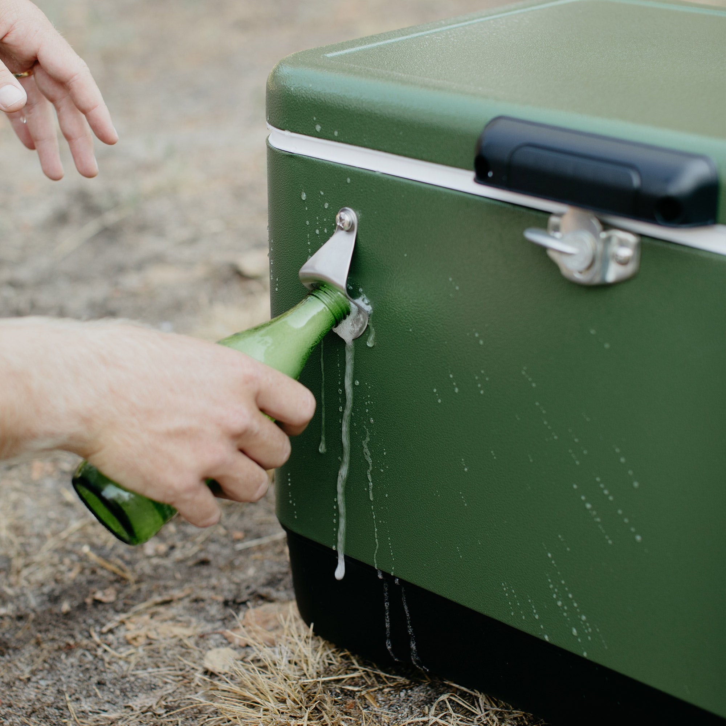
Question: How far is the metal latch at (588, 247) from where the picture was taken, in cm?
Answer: Approx. 73.0 centimeters

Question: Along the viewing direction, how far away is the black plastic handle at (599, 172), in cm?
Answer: Approx. 71.0 centimeters

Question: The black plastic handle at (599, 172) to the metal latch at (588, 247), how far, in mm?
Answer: Approx. 45 millimeters

